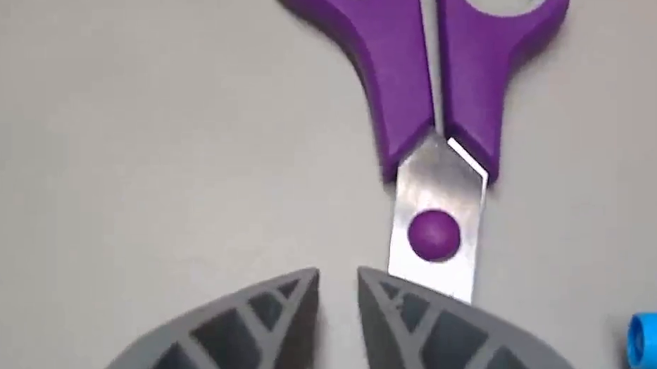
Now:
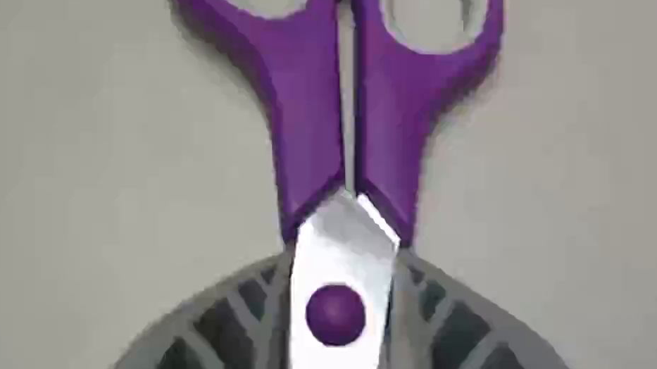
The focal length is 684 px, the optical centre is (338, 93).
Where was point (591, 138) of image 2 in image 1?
[574, 23]
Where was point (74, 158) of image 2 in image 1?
[143, 79]
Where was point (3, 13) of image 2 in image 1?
out of view
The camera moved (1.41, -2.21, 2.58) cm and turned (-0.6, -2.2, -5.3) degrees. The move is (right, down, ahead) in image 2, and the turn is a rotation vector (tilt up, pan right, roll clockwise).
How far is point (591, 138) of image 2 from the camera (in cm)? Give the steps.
Match in image 1: (574, 23)
Lens distortion: small
Without the rotation = (574, 23) rotated by (0.6, 2.2, 5.3) degrees = (610, 38)
Shift in y = 38 − 138 = -100 px
Pixels from centre = 38 − 93 = -55 px
Depth = (focal length × move down − pixels from centre × move ahead) / shift = (684 × (-2.21) − (-55) × 2.58) / (-100) = (-1511.64 − (-141.9)) / (-100) = -1369.74 / (-100) = 13.7 cm
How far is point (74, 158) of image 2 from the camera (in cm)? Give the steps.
Match in image 1: (143, 79)
Lens distortion: small
Without the rotation = (143, 79) rotated by (0.6, 2.2, 5.3) degrees = (173, 55)
Shift in y = 55 − 158 = -103 px
Pixels from centre = 55 − 93 = -38 px
Depth = (focal length × move down − pixels from centre × move ahead) / shift = (684 × (-2.21) − (-38) × 2.58) / (-103) = (-1511.64 − (-98.04)) / (-103) = -1413.6 / (-103) = 13.7 cm
